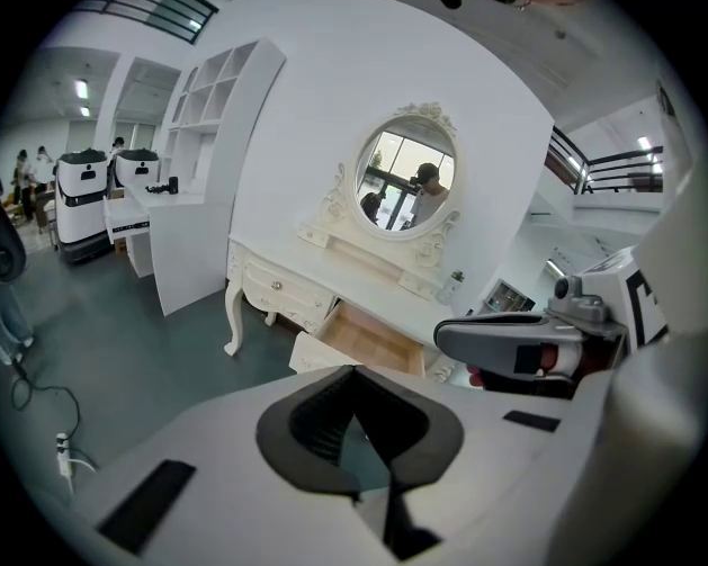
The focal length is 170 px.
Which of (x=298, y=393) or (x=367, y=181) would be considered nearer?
(x=298, y=393)

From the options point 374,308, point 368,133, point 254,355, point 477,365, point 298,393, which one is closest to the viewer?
point 298,393

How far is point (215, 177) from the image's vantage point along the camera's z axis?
2.531 feet

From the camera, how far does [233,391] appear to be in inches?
27.37

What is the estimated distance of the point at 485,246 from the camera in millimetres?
712

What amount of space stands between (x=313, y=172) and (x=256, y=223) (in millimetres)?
519

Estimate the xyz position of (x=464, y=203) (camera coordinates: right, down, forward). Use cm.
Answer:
(51.4, -37.4, 66.9)

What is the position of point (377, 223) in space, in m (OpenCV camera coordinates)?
(0.118, -0.297, 0.813)

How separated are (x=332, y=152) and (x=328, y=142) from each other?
69 mm

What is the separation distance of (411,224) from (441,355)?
0.584 m

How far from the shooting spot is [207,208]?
2.739ft

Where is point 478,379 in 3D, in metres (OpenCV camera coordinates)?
(0.116, 0.090, 0.124)

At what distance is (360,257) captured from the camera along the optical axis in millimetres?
859

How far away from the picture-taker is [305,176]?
812mm

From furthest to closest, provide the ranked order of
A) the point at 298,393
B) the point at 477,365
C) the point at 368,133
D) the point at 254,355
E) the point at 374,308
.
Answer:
the point at 254,355, the point at 368,133, the point at 374,308, the point at 477,365, the point at 298,393

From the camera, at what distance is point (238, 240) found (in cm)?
55.0

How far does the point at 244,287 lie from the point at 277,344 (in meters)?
0.605

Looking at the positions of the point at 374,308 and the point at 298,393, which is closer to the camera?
the point at 298,393

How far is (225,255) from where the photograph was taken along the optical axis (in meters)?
1.163

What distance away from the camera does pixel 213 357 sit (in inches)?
30.83

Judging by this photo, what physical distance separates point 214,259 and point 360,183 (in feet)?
3.848

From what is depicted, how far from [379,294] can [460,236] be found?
0.511m
